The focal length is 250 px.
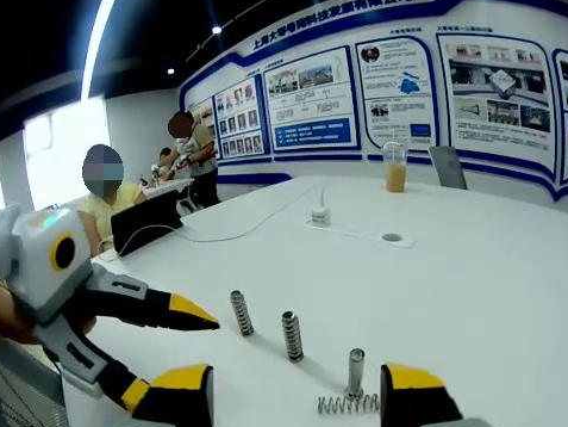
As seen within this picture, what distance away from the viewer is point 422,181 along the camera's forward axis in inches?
76.78

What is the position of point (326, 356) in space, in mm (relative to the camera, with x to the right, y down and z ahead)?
(42, 142, 220)

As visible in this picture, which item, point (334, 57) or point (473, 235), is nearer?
point (473, 235)

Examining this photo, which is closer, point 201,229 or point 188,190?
point 201,229

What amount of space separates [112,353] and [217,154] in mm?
4054

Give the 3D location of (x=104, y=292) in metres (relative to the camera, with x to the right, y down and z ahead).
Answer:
(-0.148, 0.058, 0.158)

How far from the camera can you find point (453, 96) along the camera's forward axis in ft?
4.912

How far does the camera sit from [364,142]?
7.310 ft

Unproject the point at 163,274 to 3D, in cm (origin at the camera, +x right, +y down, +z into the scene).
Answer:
(-24.0, 11.4, 44.6)

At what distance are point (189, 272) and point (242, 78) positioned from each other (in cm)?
328.4

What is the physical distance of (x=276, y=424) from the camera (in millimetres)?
151

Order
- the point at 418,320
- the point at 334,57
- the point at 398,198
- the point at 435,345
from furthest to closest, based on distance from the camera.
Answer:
1. the point at 334,57
2. the point at 398,198
3. the point at 418,320
4. the point at 435,345

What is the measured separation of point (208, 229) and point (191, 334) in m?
0.421

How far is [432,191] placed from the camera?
79.1 centimetres

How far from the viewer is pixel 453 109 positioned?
5.050ft

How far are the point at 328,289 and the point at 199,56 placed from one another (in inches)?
178.91

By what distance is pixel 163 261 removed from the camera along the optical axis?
20.02 inches

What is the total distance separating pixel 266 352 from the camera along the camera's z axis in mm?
235

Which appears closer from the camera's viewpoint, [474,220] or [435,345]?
[435,345]

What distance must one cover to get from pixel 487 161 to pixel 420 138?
1.982ft

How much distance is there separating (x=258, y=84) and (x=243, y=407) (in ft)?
10.766

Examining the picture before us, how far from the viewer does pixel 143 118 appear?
4.047 meters

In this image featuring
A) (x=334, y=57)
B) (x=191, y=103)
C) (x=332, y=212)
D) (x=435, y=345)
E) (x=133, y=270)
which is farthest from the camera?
(x=191, y=103)
